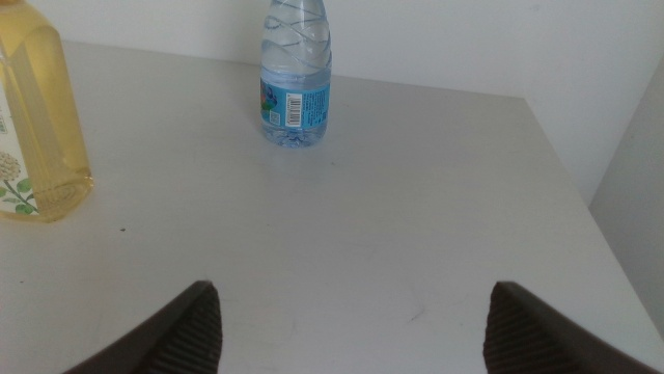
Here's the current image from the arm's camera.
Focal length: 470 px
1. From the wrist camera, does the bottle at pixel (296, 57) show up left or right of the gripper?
Left.
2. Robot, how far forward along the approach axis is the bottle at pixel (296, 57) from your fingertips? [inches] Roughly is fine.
12 inches.
